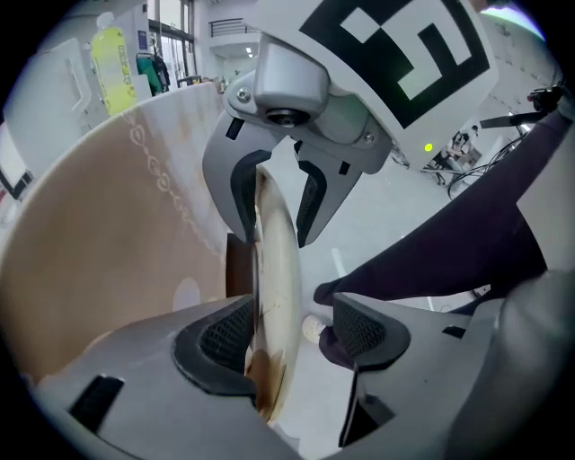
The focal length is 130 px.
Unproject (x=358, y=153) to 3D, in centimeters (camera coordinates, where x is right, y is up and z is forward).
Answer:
(5.4, 6.1, 9.4)

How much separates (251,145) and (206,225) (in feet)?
0.550

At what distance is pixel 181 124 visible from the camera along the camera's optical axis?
4.62 inches

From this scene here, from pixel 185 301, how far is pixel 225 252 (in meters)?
0.186

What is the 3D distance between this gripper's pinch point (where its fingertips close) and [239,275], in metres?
0.279

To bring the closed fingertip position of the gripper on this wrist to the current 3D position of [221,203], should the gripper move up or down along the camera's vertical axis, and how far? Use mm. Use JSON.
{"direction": "up", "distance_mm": 77}

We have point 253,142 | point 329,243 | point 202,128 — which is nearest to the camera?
point 253,142

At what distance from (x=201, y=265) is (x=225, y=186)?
0.129 metres

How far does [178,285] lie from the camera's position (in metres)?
0.106

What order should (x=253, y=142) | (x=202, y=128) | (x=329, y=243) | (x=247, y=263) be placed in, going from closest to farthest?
(x=253, y=142) → (x=202, y=128) → (x=247, y=263) → (x=329, y=243)

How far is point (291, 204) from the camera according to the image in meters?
1.072

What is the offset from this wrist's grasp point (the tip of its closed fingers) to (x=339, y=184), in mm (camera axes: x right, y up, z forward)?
(35, 93, 2)

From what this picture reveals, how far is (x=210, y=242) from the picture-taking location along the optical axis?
0.701 feet

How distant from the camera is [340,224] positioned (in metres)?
1.010

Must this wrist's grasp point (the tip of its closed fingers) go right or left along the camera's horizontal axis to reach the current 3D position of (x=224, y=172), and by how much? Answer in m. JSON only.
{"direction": "left", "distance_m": 0.060}

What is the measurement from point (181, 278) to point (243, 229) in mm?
85

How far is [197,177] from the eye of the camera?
173 millimetres

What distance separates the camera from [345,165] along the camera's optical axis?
10.5 centimetres

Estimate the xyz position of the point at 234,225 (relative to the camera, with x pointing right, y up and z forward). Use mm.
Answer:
(-55, 3, 128)

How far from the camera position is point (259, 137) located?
82mm

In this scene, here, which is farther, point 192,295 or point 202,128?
point 202,128

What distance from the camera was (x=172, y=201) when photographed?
114 millimetres

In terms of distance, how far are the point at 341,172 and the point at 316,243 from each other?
2.679 ft

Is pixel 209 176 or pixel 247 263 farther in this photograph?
pixel 247 263

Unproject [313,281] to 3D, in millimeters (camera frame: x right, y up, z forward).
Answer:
(135, -312, 773)

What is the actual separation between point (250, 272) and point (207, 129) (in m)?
0.343

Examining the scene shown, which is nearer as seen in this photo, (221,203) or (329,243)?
(221,203)
